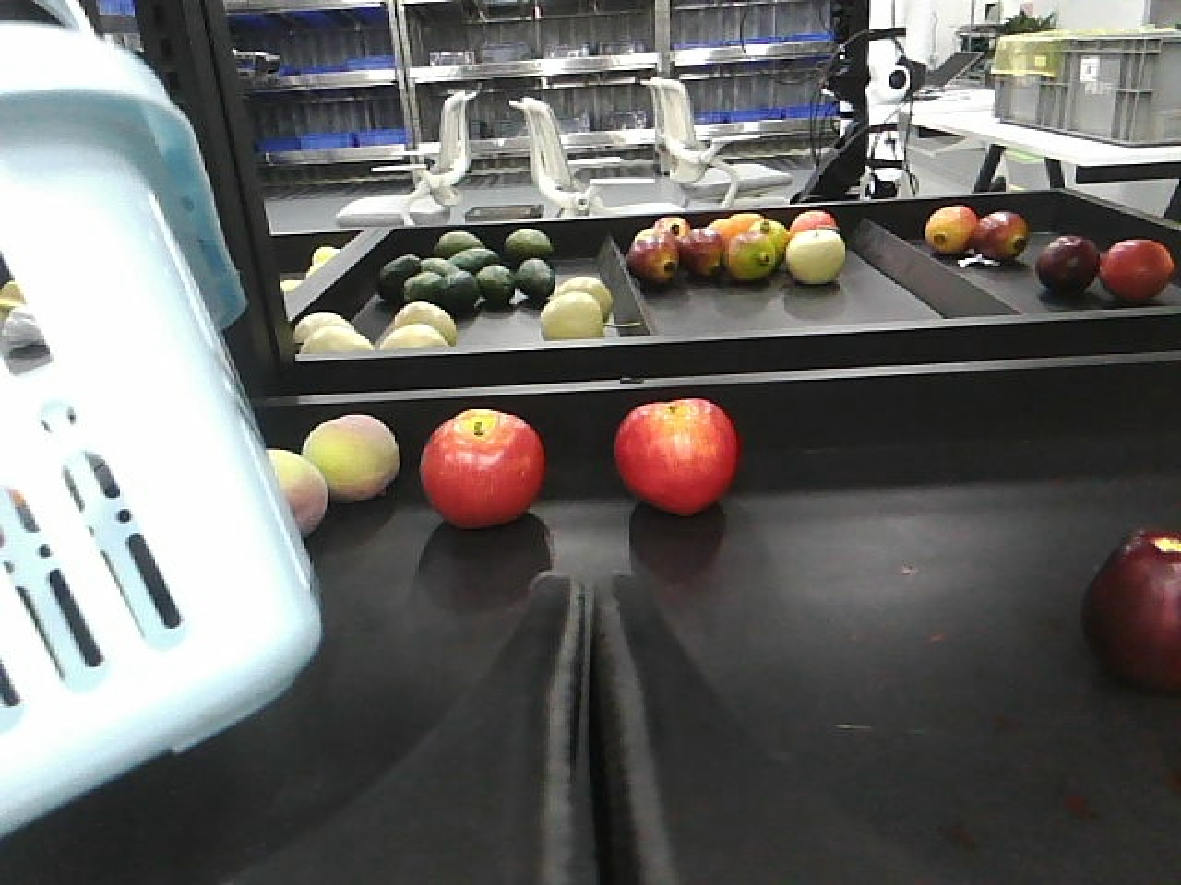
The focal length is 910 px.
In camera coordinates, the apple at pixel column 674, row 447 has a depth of 69.0 cm.
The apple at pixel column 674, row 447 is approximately 9.5 cm in width.
